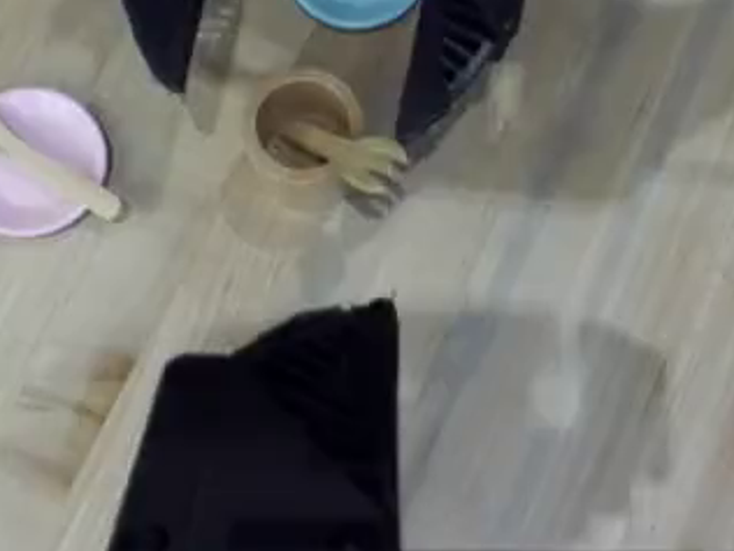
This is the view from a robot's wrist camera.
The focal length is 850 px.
Question: Distance of point 635,87 relative to the spoon located at 26,156?
(1) 67 mm
(2) 326 mm
(3) 192 mm
(4) 114 mm
Answer: 2

Question: So is point 702,22 further from the camera than 600 mm, would you say?
(1) Yes
(2) No
Answer: 2

Question: Distance from camera to the spoon located at 26,156: does it exceed 200 mm?
(1) Yes
(2) No
Answer: 1

Question: Where along the depth axis is point 614,122, counting from the camera?
(1) 259 mm
(2) 458 mm
Answer: 2

Question: What's the distance from my viewpoint to point 558,189?
(1) 453 mm
(2) 199 mm
(3) 300 mm
(4) 132 mm
Answer: 1

Question: In this picture, how far from the camera is point 635,87?
(1) 461 mm
(2) 222 mm
Answer: 1

Question: What's the distance to point 73,549 from the camera position?
(1) 423 mm
(2) 1866 mm
(3) 3918 mm
(4) 889 mm
Answer: 1

Question: Can you tell how far point 451,224 is from the camera?
(1) 449 mm
(2) 271 mm
Answer: 1

